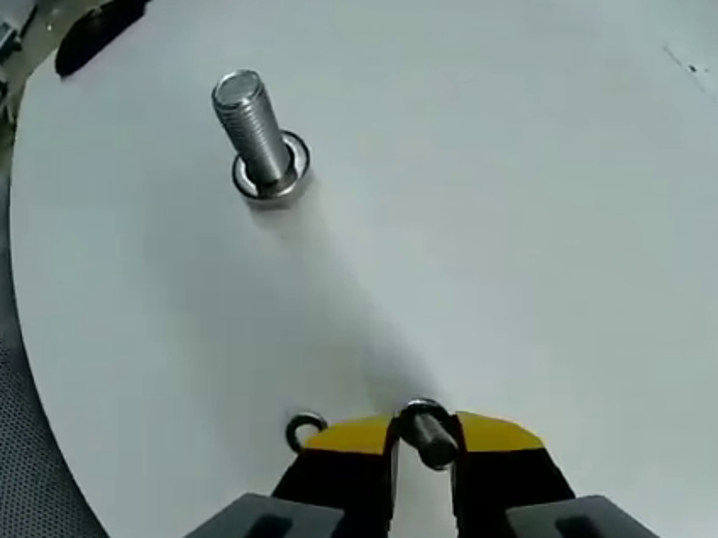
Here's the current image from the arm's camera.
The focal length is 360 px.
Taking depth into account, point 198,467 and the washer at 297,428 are 54mm apart.
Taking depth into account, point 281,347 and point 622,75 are 290mm apart.
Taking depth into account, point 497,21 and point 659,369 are 252mm apart.
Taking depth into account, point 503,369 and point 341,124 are 143mm apart.
